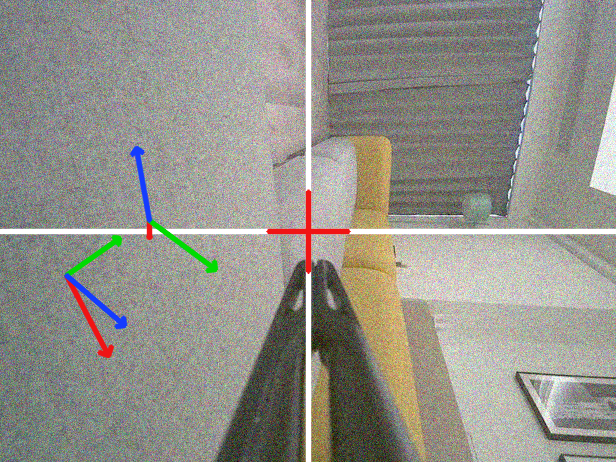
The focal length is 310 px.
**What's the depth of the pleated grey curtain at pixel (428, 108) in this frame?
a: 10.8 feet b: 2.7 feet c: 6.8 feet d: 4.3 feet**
a

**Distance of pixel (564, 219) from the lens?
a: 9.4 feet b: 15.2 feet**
a

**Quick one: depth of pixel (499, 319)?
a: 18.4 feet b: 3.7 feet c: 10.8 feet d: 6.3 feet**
d

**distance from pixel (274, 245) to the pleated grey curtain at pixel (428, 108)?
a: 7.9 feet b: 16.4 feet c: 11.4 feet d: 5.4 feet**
c

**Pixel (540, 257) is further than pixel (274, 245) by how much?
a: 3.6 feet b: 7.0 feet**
b

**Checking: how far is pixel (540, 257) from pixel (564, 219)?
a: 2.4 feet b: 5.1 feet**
a

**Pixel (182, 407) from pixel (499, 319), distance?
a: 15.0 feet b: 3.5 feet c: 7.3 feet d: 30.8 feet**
c

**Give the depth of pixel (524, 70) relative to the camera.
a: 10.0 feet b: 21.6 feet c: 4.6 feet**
a

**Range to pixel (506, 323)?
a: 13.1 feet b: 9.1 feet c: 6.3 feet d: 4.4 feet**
c

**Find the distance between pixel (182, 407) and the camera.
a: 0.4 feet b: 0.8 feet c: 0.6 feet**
c

